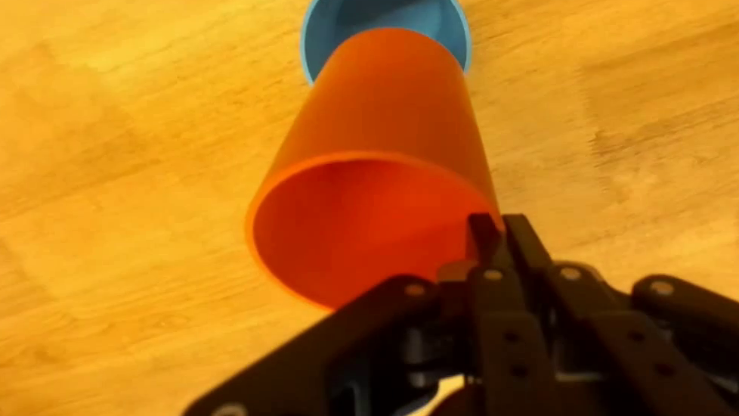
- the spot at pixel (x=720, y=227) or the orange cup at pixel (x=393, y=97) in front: The orange cup at pixel (x=393, y=97).
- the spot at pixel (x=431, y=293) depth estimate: 11.9 cm.
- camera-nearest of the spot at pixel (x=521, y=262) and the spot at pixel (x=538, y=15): The spot at pixel (x=521, y=262).
